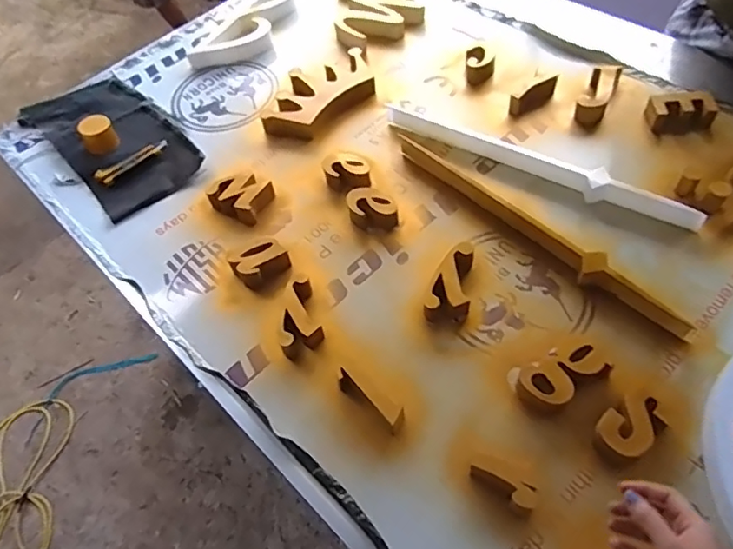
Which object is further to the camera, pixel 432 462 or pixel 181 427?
pixel 181 427

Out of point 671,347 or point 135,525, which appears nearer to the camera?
point 671,347

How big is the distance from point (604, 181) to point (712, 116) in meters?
0.314

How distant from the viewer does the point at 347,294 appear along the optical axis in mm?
921

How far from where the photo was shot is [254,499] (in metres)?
1.518

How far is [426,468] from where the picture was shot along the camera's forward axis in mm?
740

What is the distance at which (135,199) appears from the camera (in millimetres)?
1091

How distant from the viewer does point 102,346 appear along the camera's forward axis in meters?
1.901

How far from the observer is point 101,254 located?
102.1 centimetres

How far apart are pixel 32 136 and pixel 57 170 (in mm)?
146

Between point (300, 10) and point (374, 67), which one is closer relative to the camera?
point (374, 67)

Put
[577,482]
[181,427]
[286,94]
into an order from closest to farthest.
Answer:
[577,482], [286,94], [181,427]

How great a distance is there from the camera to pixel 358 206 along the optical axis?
0.986m

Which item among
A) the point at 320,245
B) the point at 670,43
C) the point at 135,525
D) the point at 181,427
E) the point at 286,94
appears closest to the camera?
the point at 320,245

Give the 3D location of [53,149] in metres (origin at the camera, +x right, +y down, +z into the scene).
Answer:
(-0.695, -0.277, 1.214)

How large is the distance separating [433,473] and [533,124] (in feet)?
2.417

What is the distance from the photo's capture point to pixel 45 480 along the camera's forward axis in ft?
5.332

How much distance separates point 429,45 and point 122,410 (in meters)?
1.406

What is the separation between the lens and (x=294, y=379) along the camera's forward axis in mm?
840

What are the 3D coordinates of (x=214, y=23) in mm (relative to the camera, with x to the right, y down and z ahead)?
(-392, -644, 1405)

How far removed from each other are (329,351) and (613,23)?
1125 mm

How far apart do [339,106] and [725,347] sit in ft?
2.782

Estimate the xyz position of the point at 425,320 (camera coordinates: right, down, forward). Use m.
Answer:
(0.095, 0.073, 0.877)
